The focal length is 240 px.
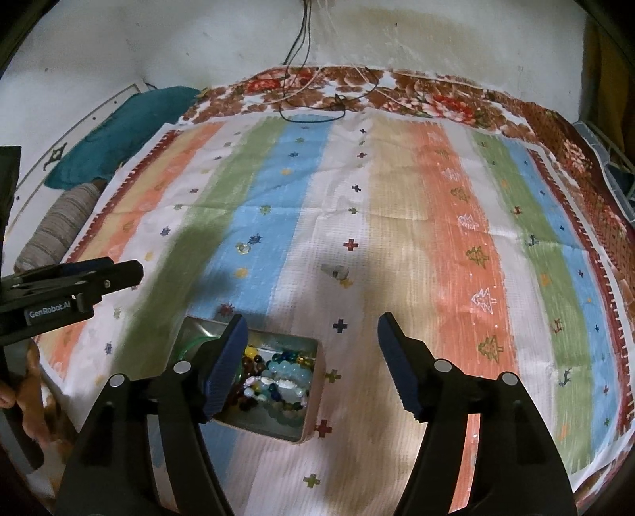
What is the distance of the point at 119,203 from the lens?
47.9cm

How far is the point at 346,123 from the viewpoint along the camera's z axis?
552mm

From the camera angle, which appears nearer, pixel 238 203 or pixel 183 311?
pixel 183 311

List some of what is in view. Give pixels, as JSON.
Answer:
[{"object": "open tin", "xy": [310, 401]}]

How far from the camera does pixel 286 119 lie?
1.981ft

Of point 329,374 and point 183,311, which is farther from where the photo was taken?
point 183,311

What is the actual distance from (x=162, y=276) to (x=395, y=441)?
383mm

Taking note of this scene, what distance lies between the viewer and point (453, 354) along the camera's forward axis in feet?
0.760

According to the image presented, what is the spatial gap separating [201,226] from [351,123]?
0.437 metres

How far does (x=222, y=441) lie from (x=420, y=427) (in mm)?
206

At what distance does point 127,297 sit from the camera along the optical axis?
0.306 m

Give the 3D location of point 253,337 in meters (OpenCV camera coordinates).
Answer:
(-0.063, 0.077, 0.228)

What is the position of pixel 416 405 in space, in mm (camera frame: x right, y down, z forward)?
(33, 48, 65)

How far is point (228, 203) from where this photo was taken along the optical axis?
1.356ft

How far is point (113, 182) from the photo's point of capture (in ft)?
1.734

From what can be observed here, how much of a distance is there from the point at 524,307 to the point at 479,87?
2.889ft

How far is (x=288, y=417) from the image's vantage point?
211mm

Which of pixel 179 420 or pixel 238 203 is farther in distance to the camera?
pixel 238 203
